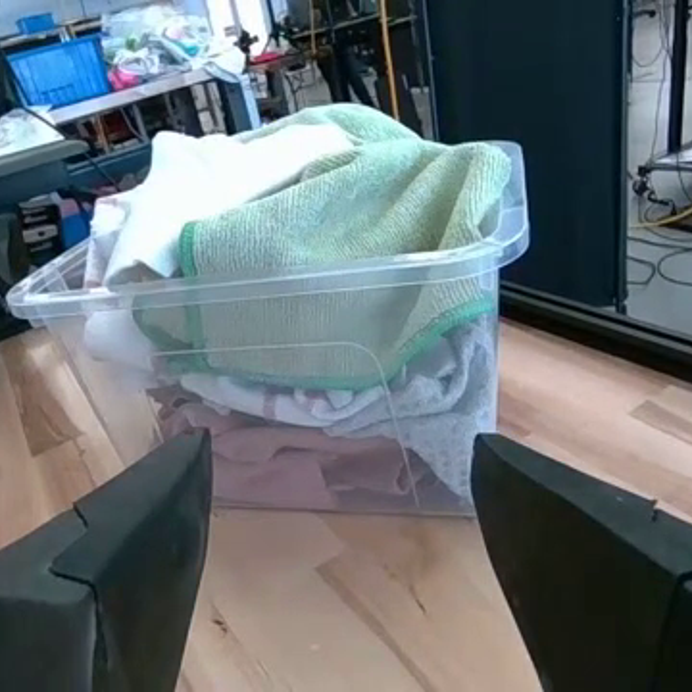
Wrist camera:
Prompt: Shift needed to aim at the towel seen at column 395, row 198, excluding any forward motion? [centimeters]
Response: 4.1 to the right, then 1.9 up

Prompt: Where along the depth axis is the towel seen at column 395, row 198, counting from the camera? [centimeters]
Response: 28.9

